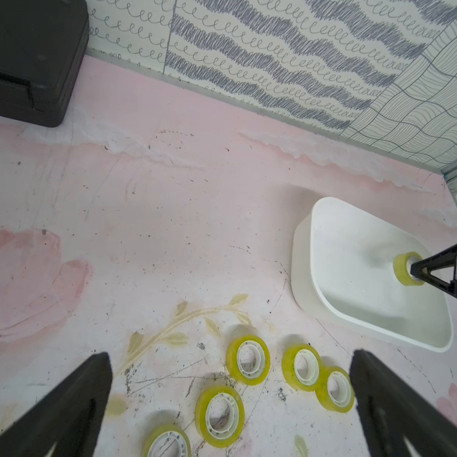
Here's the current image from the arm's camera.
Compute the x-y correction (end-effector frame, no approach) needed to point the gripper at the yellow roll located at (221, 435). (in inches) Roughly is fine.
0 inches to the left and 8 inches down

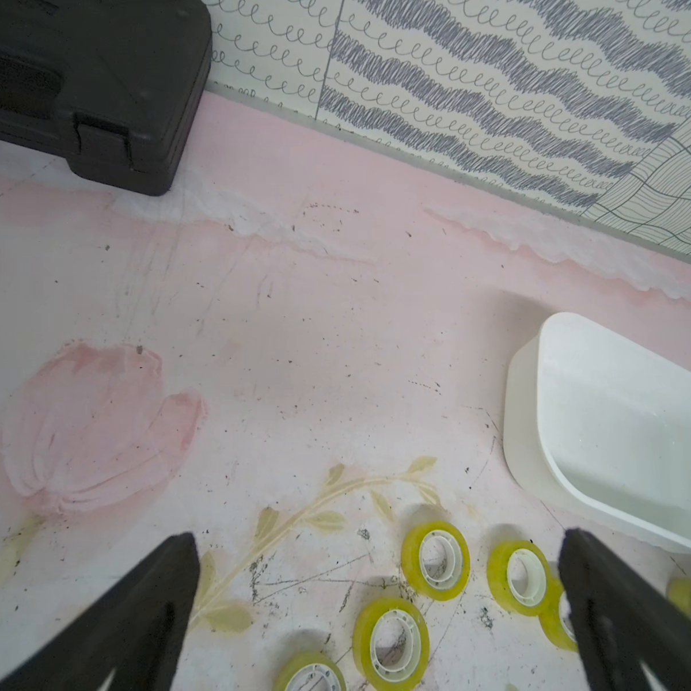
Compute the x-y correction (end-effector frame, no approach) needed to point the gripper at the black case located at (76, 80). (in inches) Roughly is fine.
9 inches to the left and 5 inches up

